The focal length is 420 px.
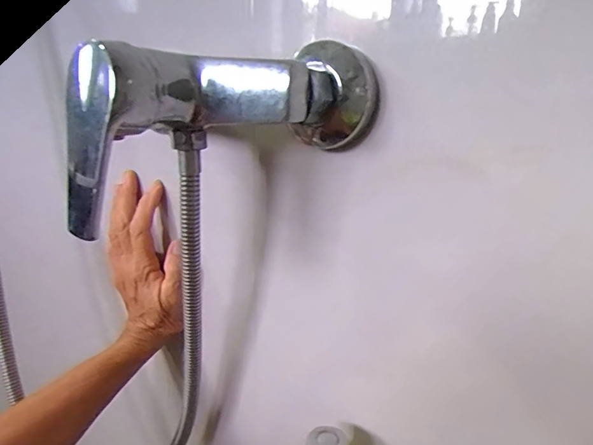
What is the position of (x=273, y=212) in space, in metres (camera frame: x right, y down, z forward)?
(-0.017, -0.007, 0.310)

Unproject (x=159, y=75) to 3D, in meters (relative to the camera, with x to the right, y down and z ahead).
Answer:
(-0.072, -0.078, 0.221)

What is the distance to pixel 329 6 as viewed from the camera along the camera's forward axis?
192.4 centimetres

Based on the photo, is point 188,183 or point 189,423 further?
point 189,423

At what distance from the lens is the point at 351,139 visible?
10.27 inches

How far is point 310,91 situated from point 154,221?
21.5 centimetres

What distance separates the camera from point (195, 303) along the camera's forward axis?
0.318 metres

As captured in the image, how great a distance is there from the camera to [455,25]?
6.030 feet

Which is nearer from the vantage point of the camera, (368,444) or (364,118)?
(364,118)

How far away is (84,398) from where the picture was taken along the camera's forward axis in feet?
1.118

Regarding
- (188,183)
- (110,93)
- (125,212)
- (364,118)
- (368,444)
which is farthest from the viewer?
(125,212)

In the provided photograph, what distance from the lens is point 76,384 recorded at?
346mm

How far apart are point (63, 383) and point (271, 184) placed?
9.51 inches

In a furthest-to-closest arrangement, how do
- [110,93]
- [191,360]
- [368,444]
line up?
[191,360] > [368,444] > [110,93]

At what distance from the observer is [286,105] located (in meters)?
0.224

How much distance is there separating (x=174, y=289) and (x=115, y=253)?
88mm

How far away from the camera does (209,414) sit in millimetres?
413

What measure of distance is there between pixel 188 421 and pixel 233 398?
4.4 centimetres

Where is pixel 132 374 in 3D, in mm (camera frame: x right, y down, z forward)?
(-149, 139, 381)

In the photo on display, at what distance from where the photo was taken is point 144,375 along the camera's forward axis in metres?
0.439

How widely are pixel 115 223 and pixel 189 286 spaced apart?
0.132 metres

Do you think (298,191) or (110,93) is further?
(298,191)

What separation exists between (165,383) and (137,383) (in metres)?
0.029
